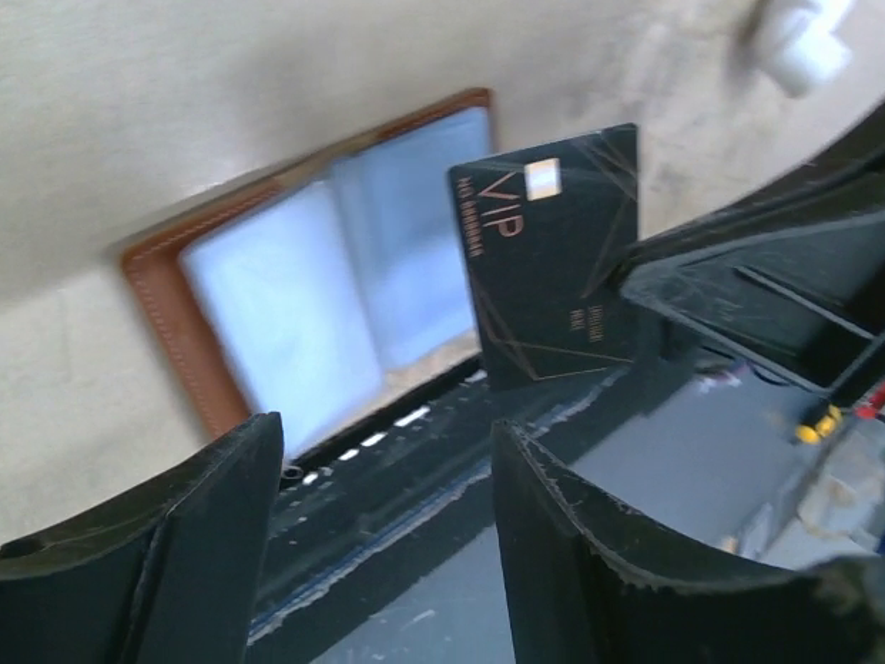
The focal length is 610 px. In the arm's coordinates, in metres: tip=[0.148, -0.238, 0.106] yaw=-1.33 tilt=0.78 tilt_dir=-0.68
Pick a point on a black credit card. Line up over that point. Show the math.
Black credit card: pixel (543, 197)
Going straight down, the gripper lands at: (251, 329)
Offset right in the image ≈ 0.061 m
Offset up in the image ≈ 0.048 m
Image right, in the arm's axes = (cos(yaw), sin(yaw)) = (cos(-1.33), sin(-1.33)) = (0.238, -0.971)
Image up, in the arm's axes = (-sin(yaw), cos(yaw)) = (0.971, 0.238)
Move = offset right × image right + offset up × image up = 0.061 × (0.238, -0.971) + 0.048 × (0.971, 0.238) = (0.061, -0.048) m
New position = tip + move = (0.148, -0.238) + (0.061, -0.048) = (0.209, -0.286) m
Distance to move = √(0.061² + (-0.048)²) = 0.078 m
Already lined up (within 0.02 m)? 0.078 ≥ 0.02, so no
